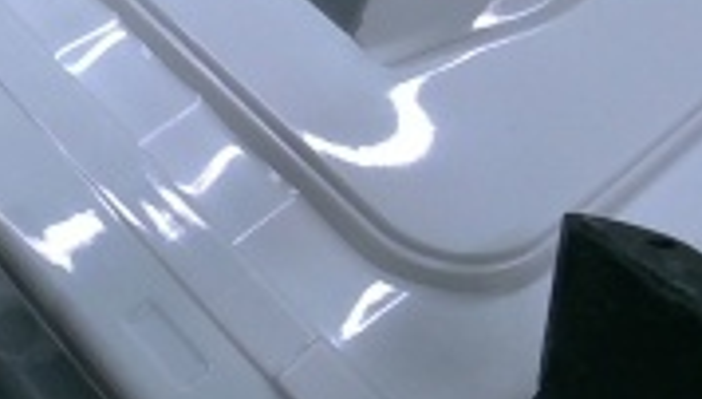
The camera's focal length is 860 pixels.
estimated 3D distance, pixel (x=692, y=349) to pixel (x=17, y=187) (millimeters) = 81
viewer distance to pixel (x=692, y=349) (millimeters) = 83
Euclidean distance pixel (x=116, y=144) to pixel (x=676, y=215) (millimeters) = 81
